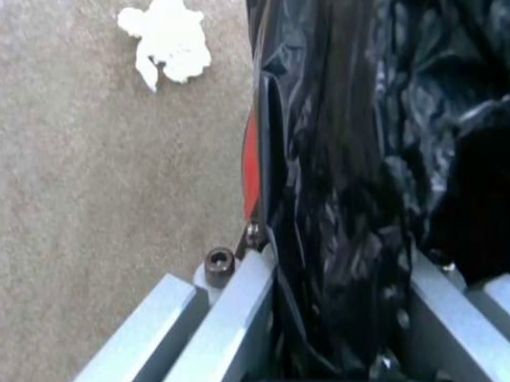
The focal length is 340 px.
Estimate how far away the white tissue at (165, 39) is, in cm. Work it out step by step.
True span ≈ 6.9 cm
Endpoints: (137, 51), (200, 25)
Span in pixels = √((200 − 137)² + (51 − 25)²) = 68 px
Distance = focal length × true span ÷ span in pixels = 340 × 6.9 ÷ 68 = 34.5 cm
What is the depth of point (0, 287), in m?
0.270
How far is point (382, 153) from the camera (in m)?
0.087
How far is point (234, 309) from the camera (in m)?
0.097
